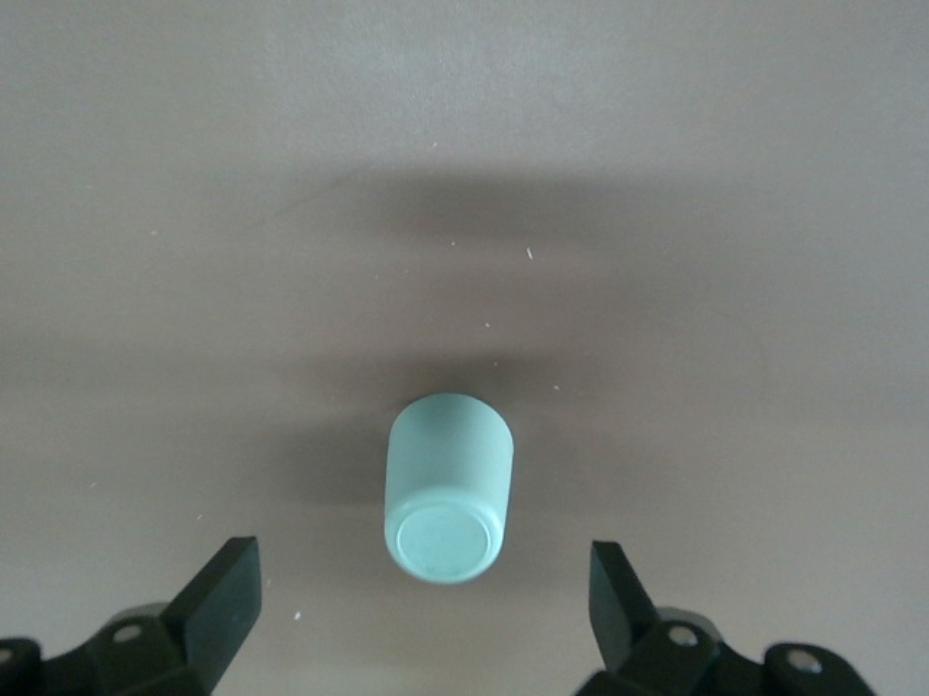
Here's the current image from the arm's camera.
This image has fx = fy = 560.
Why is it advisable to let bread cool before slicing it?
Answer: Cooling allows the crumb to set, so the bread slices cleanly without becoming gummy.
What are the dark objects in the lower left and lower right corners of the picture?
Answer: Black gripper fingers
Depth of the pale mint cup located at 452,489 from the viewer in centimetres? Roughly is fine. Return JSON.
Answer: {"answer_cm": 26}
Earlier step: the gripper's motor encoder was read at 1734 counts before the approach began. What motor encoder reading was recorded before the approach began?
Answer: 1734 counts
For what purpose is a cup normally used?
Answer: Holding beverages for drinking
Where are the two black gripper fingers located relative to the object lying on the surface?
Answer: One finger is on the left side and the other is on the right side of the object.
